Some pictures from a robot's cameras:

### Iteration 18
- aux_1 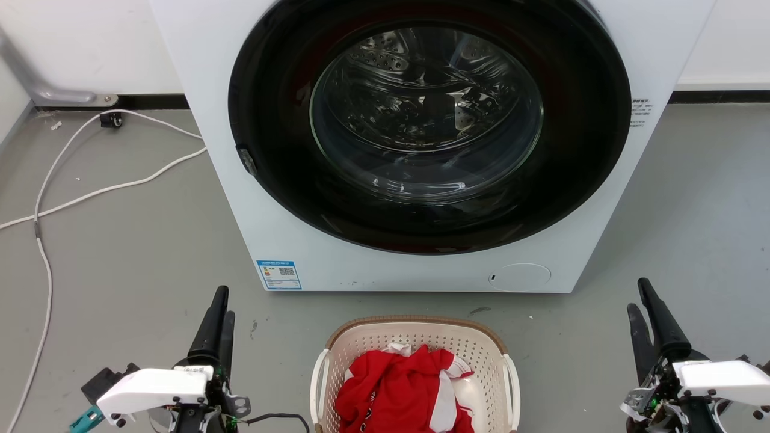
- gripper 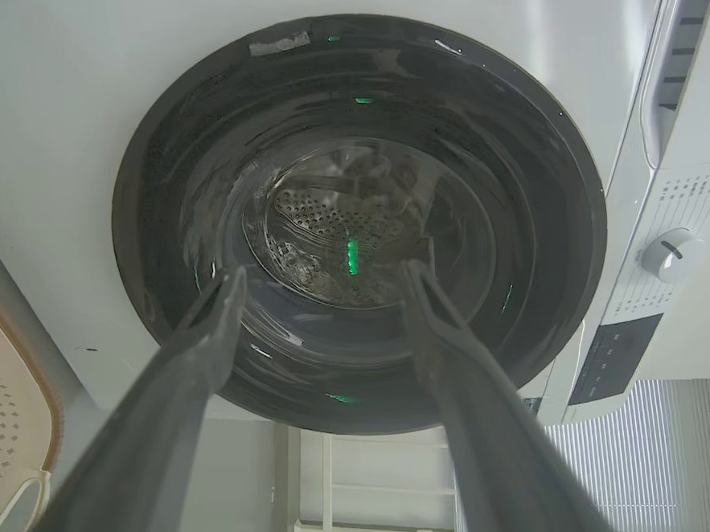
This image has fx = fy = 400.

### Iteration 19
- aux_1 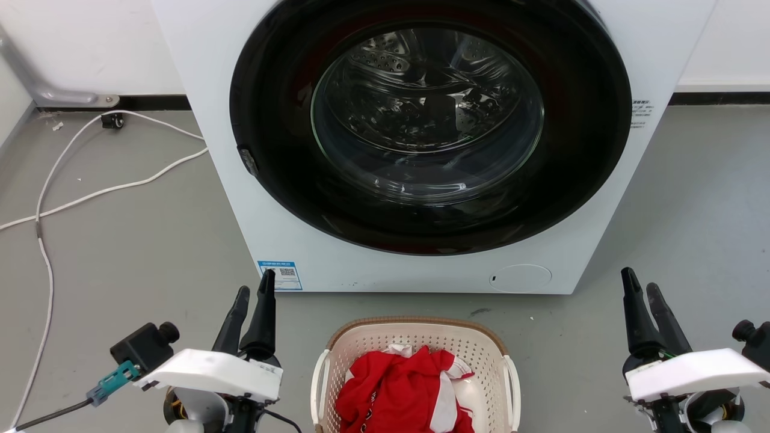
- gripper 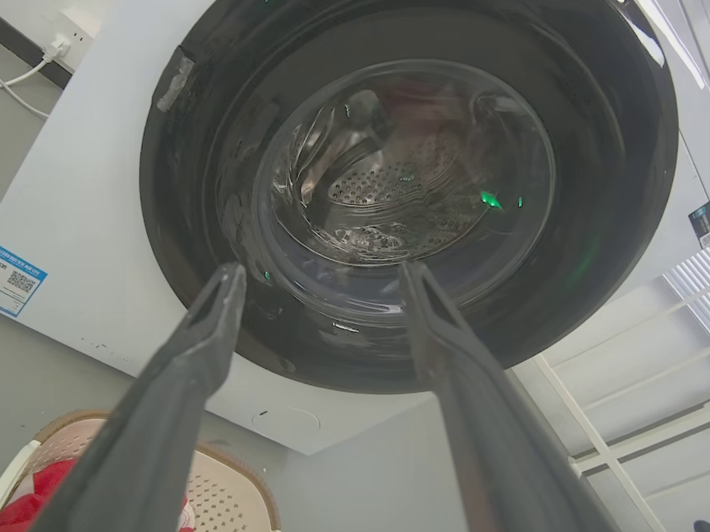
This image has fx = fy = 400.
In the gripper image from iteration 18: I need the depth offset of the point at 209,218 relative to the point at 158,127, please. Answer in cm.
Approximately 7.9 centimeters
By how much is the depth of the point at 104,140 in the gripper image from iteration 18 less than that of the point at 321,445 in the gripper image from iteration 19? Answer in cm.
36.9 centimeters
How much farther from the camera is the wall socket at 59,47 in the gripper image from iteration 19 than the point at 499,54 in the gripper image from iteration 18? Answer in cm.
52.4 centimeters
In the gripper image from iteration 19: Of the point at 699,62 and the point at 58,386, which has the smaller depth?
The point at 699,62
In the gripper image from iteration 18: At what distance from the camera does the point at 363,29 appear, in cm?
Approximately 29.9 centimeters
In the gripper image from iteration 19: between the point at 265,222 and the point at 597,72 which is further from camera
The point at 265,222
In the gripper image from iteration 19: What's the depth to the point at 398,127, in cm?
Approximately 40.5 centimeters
